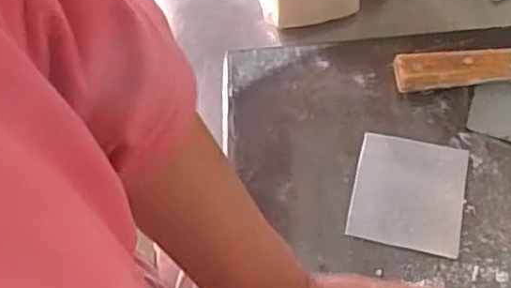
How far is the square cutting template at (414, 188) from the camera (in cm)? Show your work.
Endpoints: (352, 185), (464, 205)
Actual size ≈ 8.9 cm
Size in pixels = √((464 - 352)² + (205 - 185)²) = 114 px
Focal length ≈ 640 px
Depth = focal length × actual size / size in pixels = 640 × 8.9 / 114 = 50.0 cm
